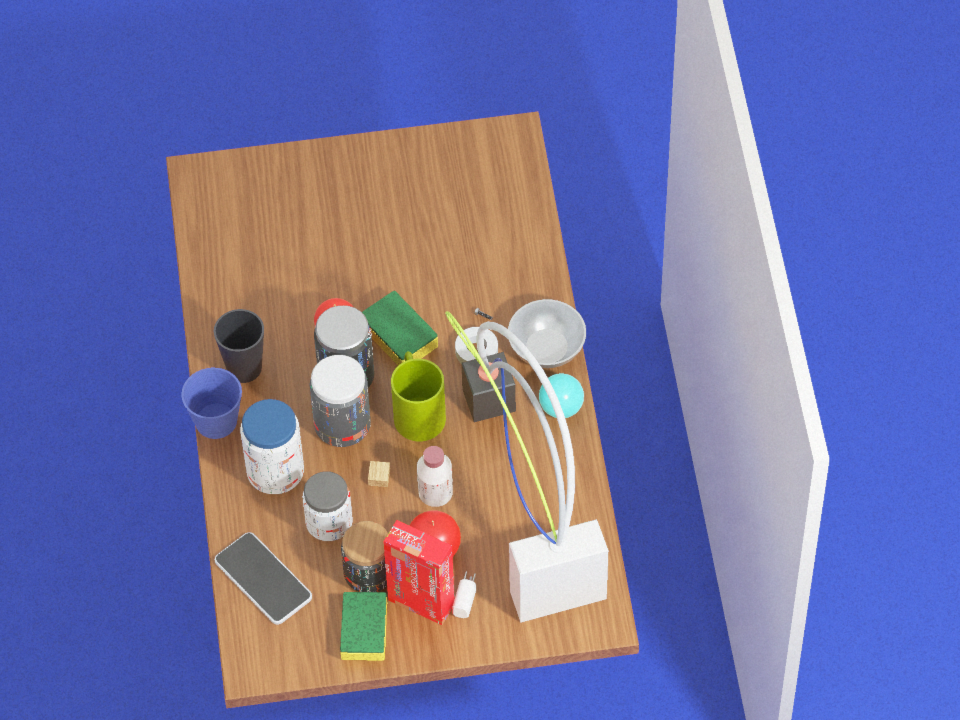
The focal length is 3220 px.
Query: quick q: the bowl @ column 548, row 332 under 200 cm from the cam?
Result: no
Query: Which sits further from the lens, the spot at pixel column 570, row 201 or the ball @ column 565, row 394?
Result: the spot at pixel column 570, row 201
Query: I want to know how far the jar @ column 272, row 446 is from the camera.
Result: 462 cm
